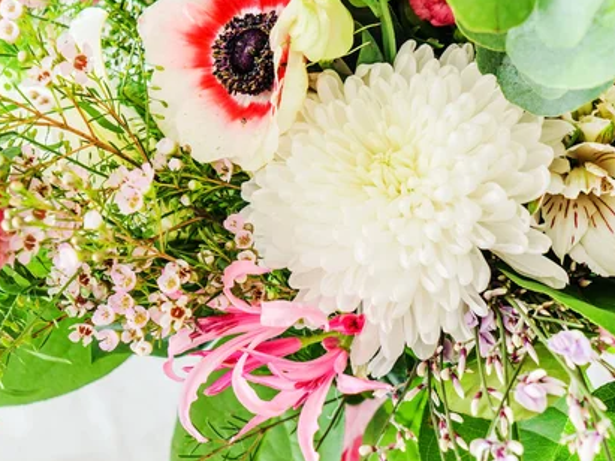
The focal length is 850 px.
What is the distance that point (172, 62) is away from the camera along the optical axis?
1.33 ft

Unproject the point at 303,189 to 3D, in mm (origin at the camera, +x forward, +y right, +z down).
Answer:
(394, -2, -19)

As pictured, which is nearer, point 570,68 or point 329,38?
point 570,68

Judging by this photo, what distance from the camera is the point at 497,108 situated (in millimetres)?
377

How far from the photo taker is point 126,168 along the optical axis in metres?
0.42

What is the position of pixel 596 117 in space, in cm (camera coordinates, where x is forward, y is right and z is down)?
(38, 13, -5)

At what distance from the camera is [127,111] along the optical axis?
44 centimetres

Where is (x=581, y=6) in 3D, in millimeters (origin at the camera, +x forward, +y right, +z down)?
(285, 92, -75)

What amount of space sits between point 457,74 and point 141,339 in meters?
0.19

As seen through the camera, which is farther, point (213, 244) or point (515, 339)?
point (213, 244)

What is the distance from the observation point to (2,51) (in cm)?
43

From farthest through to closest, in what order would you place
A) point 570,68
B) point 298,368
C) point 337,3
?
1. point 298,368
2. point 337,3
3. point 570,68

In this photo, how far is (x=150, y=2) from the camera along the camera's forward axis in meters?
0.48

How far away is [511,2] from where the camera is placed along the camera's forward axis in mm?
292

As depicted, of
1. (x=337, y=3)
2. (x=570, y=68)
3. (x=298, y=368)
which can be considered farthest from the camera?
(x=298, y=368)

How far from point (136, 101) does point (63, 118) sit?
56 mm

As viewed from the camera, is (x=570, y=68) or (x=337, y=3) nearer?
(x=570, y=68)

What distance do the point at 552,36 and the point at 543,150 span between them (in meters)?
0.09

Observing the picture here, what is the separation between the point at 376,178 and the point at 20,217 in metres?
0.16

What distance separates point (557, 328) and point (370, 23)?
0.59 feet

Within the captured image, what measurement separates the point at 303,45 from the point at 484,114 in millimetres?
85

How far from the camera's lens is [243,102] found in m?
0.41

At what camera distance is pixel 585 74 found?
0.96 feet
